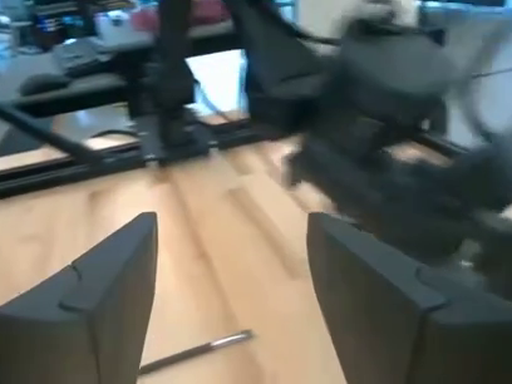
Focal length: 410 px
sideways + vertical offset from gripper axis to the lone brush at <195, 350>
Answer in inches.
left by 0.5 / down by 9.0

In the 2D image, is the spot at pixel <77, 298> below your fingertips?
yes

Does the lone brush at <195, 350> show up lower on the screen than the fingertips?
yes

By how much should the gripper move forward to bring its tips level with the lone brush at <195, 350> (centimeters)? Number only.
18.3

